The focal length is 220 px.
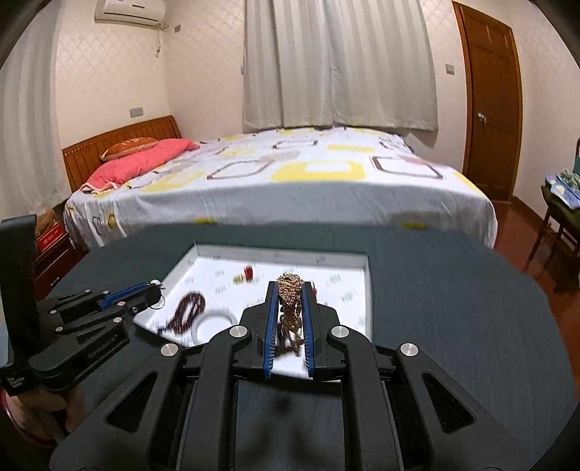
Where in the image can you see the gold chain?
(289,290)

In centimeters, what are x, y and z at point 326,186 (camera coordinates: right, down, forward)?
(8.7, -11.3, 52.1)

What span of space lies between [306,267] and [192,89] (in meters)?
2.263

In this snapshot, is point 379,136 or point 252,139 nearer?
point 379,136

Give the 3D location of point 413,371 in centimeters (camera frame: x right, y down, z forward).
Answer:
(4.0, 4.5, 5.5)

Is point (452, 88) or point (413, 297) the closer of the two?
point (413, 297)

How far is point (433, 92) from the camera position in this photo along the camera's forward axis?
1276 mm

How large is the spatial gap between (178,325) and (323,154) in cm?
74.0

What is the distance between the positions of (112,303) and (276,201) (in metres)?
0.458

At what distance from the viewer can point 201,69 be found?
5.271 feet

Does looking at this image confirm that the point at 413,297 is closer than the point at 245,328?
No

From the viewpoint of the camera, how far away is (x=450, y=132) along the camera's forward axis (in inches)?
56.93

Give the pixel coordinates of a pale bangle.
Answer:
(214, 322)

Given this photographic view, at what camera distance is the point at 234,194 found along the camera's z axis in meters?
0.591

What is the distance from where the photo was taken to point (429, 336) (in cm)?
22.8

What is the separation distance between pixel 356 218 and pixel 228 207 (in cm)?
34.0

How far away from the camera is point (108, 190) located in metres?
0.902

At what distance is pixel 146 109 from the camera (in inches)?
62.36

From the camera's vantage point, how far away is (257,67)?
148.7 centimetres
